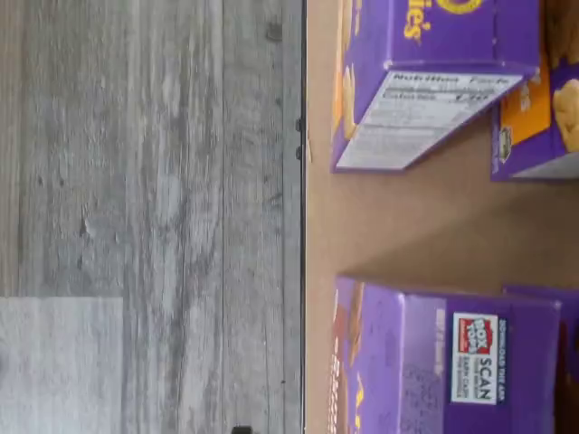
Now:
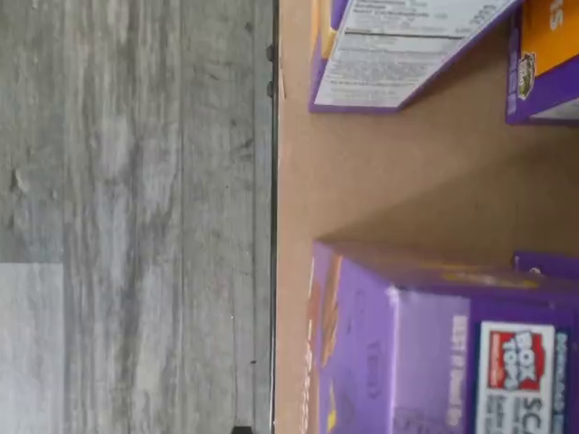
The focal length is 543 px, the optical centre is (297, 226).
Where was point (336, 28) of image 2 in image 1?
[357, 123]
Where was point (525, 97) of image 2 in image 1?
[504, 160]
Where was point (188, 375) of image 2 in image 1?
[227, 394]
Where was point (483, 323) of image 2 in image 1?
[454, 313]
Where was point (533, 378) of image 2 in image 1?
[485, 346]
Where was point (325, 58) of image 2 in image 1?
[347, 139]
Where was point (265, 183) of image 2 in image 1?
[292, 229]
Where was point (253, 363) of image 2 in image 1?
[283, 382]
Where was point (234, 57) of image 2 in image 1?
[267, 125]
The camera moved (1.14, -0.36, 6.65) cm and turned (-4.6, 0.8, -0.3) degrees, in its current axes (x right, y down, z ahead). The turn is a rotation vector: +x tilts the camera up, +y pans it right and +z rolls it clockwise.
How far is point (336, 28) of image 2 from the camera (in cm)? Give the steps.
Match in image 1: (357, 123)
Lens distortion: small
With the camera's turn undone = (357, 123) rotated by (4.6, -0.8, 0.3) degrees = (351, 78)
Parallax in y = 78 - 28 = 50 px
Pixels from centre = 78 - 226 = -148 px
Depth = (focal length * move down - pixels from centre * move ahead) / parallax = (543 * (-0.36) - (-148) * 6.65) / 50 = (-195.48 - (-984.2)) / 50 = 788.72 / 50 = 15.8 cm
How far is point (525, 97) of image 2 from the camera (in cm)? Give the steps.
Match in image 1: (504, 160)
Lens distortion: small
With the camera's turn undone = (504, 160) rotated by (4.6, -0.8, 0.3) degrees = (498, 117)
Parallax in x = 498 - 525 = -27 px
Pixels from centre = 498 - 297 = 201 px
Depth = (focal length * move right - pixels from centre * move ahead) / parallax = (543 * 1.14 - 201 * 6.65) / (-27) = (619.02 - 1336.65) / (-27) = -717.63 / (-27) = 26.6 cm
